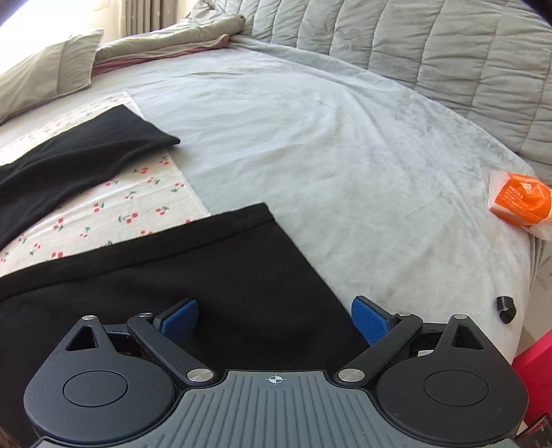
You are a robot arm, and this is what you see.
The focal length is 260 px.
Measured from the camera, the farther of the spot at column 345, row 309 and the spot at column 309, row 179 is the spot at column 309, row 179.
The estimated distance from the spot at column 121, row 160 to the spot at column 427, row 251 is 330 mm.
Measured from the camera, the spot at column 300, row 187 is 249 mm away.
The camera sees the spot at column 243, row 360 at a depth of 132 mm.
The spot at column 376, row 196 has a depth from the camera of 256 mm.
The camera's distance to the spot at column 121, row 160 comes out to 240 mm.
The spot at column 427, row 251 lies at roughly 210 mm from the camera.
